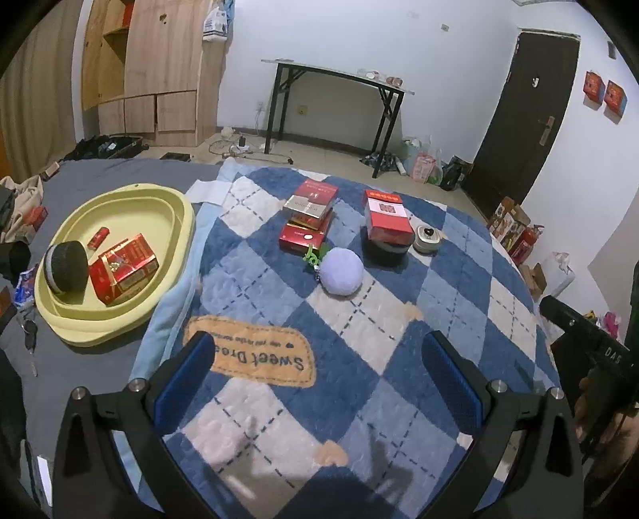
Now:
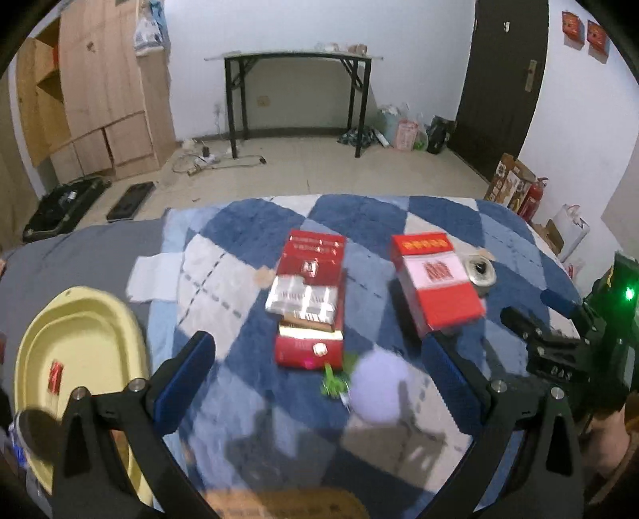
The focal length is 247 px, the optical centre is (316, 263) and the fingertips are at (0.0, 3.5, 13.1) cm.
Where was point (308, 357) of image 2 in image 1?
[300, 240]
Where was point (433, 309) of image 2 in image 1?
[377, 221]
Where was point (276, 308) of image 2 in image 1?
[287, 206]
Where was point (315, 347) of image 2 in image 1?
[306, 236]
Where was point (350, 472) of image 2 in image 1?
[307, 321]
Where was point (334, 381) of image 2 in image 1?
[312, 256]
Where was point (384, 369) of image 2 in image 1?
[345, 256]
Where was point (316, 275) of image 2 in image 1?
[316, 199]
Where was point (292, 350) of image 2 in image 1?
[291, 234]
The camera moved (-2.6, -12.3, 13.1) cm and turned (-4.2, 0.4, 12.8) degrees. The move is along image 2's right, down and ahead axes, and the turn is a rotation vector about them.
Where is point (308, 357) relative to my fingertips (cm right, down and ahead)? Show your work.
Match in image 1: (300, 240)
Lens distortion: small
Without the rotation = (300, 240) rotated by (4.2, -0.4, -12.8) degrees = (291, 226)
Disparity in y = 226 − 357 = -131 px
Pixels from centre = 226 − 263 = -37 px
Depth = (focal length × move down − pixels from centre × move ahead) / disparity = (247 × (-12.3) − (-37) × 13.1) / (-131) = (-3038.1 − (-484.7)) / (-131) = -2553.4 / (-131) = 19.5 cm
Right of the camera ≈ -0.7 cm
Down from the camera ≈ 7.8 cm
From the fingertips = (right, down, depth) − fingertips = (-0.7, 7.8, 19.5) − (0.0, 3.5, 13.1) = (-0.7, 4.3, 6.4) cm
Between the fingers? no
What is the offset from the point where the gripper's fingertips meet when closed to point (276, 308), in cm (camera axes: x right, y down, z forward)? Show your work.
Match in image 1: (287, 206)
Lens distortion: small
Without the rotation = (287, 206) rotated by (4.2, -0.4, -12.8) degrees = (271, 195)
Disparity in y = 195 − 308 = -113 px
Pixels from centre = 195 − 263 = -68 px
Depth = (focal length × move down − pixels from centre × move ahead) / disparity = (247 × (-12.3) − (-68) × 13.1) / (-113) = (-3038.1 − (-890.8)) / (-113) = -2147.3 / (-113) = 19.0 cm
Right of the camera = (x − centre x) × depth / focal length = (276 − 316) × 19.0 / 247 = -3.1 cm
Down from the camera = (y − centre y) × depth / focal length = (308 − 263) × 19.0 / 247 = 3.5 cm
From the fingertips = (right, down, depth) − fingertips = (-3.1, 3.5, 19.0) − (0.0, 3.5, 13.1) = (-3.1, 0.0, 5.9) cm
Between the fingers? no
